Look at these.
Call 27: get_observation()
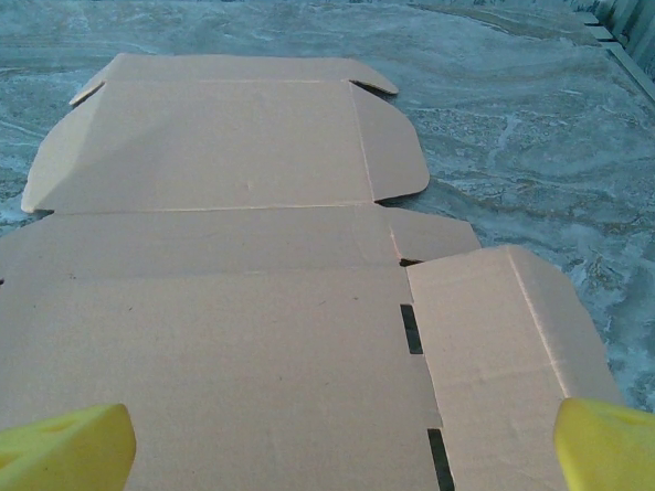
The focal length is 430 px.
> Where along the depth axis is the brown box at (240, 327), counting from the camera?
Around 151mm
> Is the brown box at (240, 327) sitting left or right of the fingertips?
Left
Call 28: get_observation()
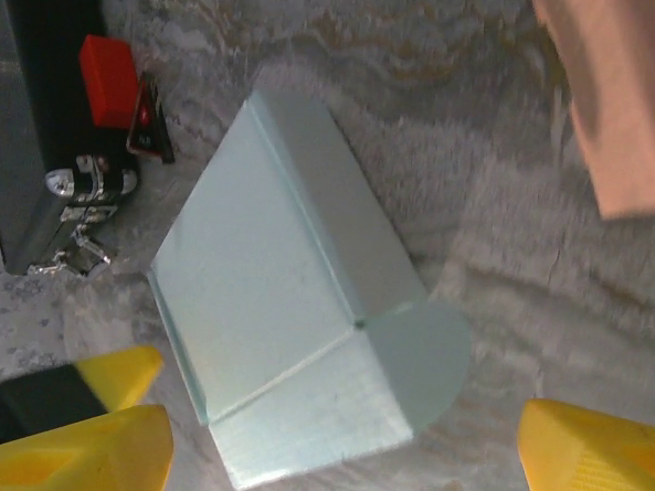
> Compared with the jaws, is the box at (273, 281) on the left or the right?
Left
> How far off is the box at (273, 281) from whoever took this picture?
Around 174mm
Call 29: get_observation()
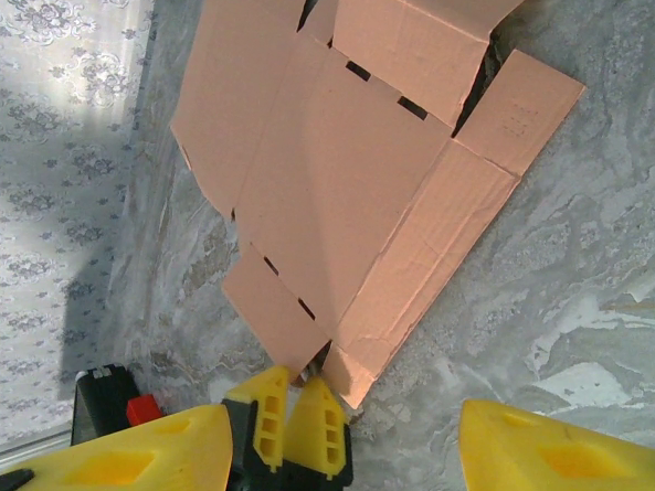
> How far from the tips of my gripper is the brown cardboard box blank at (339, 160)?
Around 186mm
